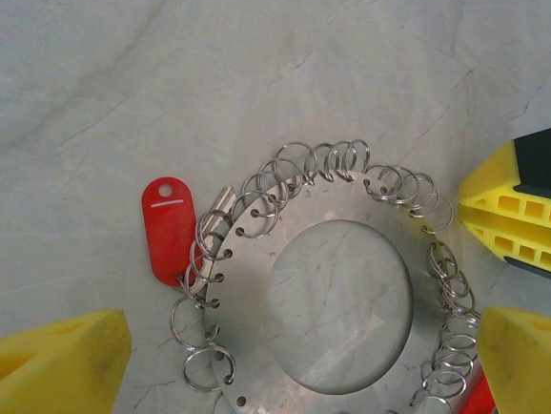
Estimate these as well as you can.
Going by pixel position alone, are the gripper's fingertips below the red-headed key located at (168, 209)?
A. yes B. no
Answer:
A
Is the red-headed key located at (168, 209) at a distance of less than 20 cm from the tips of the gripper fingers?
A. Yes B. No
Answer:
A
